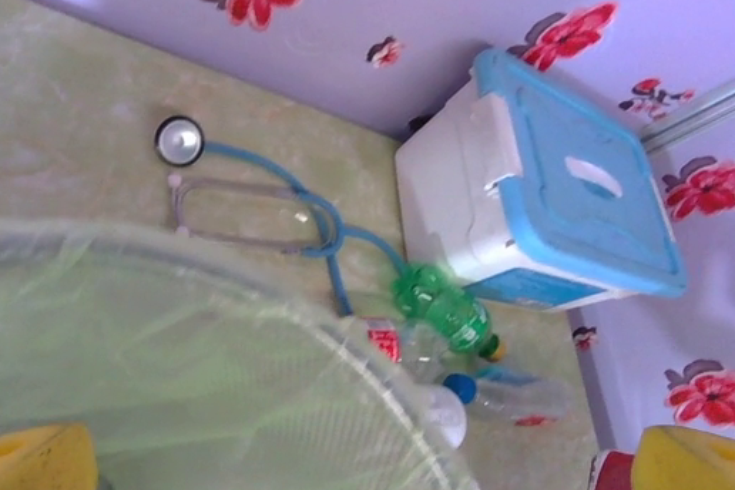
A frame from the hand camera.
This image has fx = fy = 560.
Question: Which way would a fan aimed from the green bottle @ (428,296) at the blue stethoscope push the air, left or right as seen by the camera?
Answer: left

Question: Would it be a mistake to describe the blue stethoscope as being to the right of the green bottle @ (428,296) in this photo?
Answer: yes

Question: Trimming the image upward from its lower edge, which of the green bottle @ (428,296) or the blue stethoscope is the first to be trimmed off?
Answer: the green bottle

